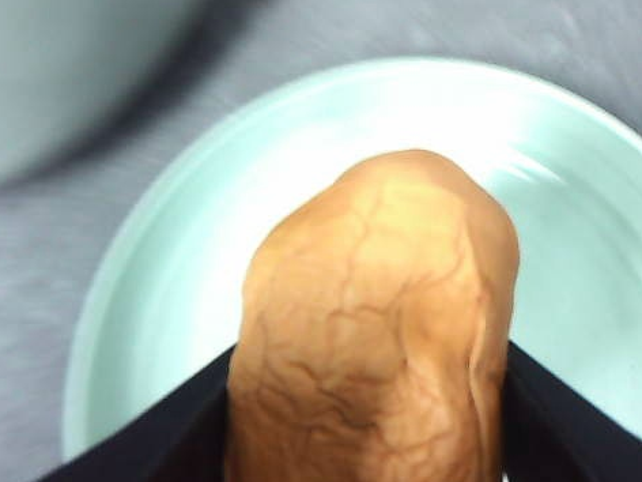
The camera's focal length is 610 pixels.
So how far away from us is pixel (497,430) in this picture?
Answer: 3.8 in
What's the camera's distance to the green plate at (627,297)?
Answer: 7.0 in
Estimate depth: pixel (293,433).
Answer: 3.7 in
